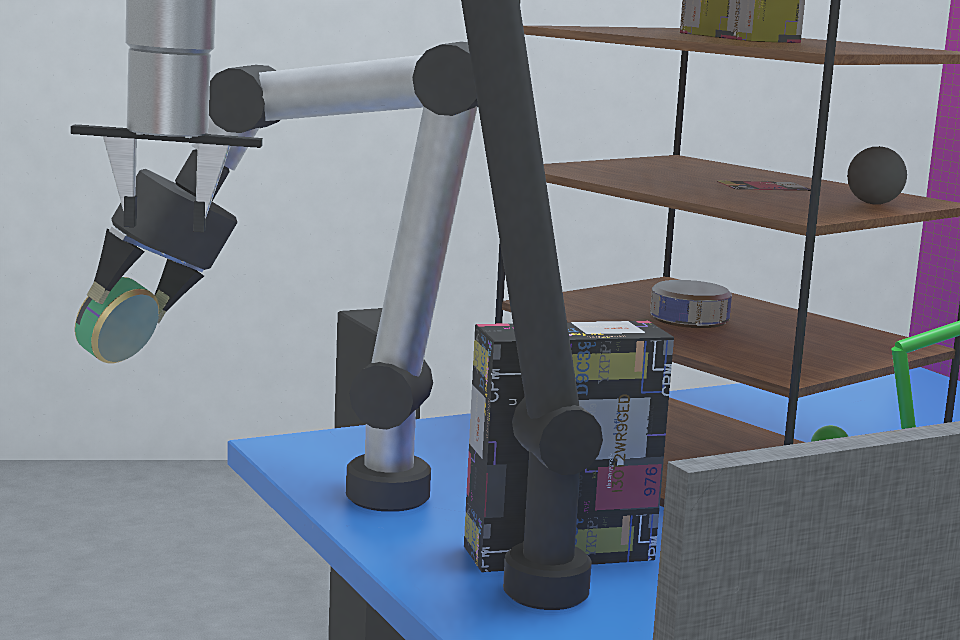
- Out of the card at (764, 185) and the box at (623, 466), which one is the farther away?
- the card
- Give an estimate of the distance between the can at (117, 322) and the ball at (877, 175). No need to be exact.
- roughly 0.8 m
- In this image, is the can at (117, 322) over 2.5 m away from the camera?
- no
